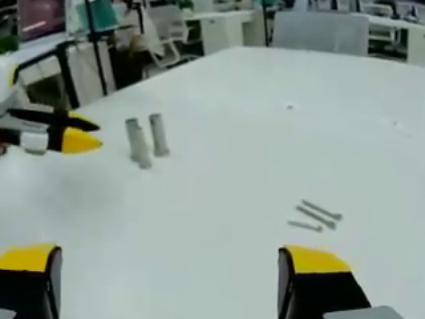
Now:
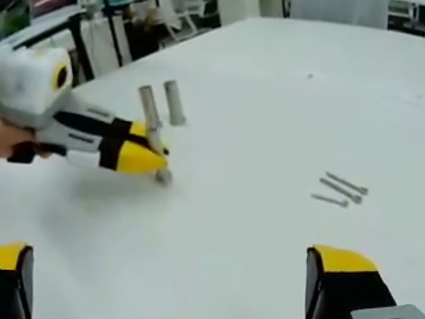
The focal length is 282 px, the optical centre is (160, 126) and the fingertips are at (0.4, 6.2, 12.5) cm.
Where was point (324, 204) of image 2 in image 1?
[300, 230]
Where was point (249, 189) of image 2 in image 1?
[228, 217]
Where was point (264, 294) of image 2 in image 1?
[242, 311]
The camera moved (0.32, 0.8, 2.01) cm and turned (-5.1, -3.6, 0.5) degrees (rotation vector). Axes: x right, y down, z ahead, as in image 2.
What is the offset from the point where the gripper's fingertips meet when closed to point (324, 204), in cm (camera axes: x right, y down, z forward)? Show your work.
In image 1: (300, 230)
Lens distortion: too large to triangulate
Estimated depth ≈ 22.6 cm
Right of the camera ≈ 15.5 cm
Down from the camera ≈ 7.4 cm
Offset = (right, down, depth) - fingertips = (15.5, 7.4, 22.6) - (0.4, 6.2, 12.5) = (15.1, 1.2, 10.1) cm
Is that point where the fingertips would close? no
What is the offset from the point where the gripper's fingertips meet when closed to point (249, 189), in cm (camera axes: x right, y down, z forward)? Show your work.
In image 1: (228, 217)
Lens distortion: small
Without the rotation = (228, 217) rotated by (5.1, 3.6, -0.5) degrees = (246, 191)
Disparity in x = 246 - 249 = -3 px, too small to triangulate
Estimated depth ≈ 27.1 cm
Right of the camera ≈ 9.0 cm
Down from the camera ≈ 6.4 cm
Offset = (right, down, depth) - fingertips = (9.0, 6.4, 27.1) - (0.4, 6.2, 12.5) = (8.6, 0.2, 14.6) cm
Is that point where the fingertips would close? no
